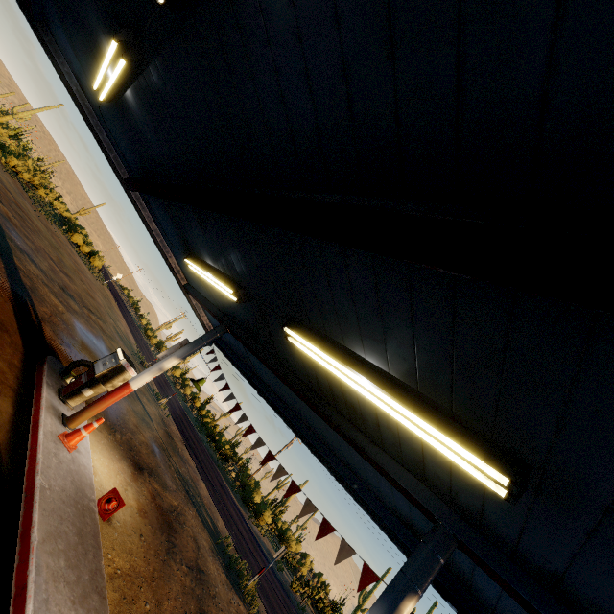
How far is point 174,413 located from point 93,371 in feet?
58.7

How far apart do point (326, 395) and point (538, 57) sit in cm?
464

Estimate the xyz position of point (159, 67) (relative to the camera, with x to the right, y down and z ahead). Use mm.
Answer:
(-1682, -2733, 3506)

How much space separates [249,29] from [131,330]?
39.5 meters

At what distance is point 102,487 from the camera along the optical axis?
21.9 ft

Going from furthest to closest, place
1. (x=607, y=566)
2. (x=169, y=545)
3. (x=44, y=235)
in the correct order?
(x=44, y=235) > (x=169, y=545) > (x=607, y=566)

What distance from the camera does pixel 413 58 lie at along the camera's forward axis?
4.57ft

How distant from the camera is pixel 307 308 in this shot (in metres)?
3.80

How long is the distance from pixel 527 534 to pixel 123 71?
6.96 metres

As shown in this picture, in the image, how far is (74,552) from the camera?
441cm

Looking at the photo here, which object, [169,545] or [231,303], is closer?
[231,303]

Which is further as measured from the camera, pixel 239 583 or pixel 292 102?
pixel 239 583

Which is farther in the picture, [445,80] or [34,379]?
[34,379]

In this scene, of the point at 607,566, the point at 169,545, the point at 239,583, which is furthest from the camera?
the point at 239,583

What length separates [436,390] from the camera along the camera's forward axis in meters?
2.59

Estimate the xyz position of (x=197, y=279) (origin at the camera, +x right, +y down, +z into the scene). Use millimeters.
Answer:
(-3215, -800, 8984)

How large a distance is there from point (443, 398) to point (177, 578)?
8.20 meters

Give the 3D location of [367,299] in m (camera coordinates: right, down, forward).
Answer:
(0.53, -0.06, 2.68)

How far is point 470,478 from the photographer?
289cm

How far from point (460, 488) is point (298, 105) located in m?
3.78

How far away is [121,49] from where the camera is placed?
381 centimetres

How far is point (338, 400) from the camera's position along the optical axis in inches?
186

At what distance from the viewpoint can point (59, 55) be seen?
7230 mm
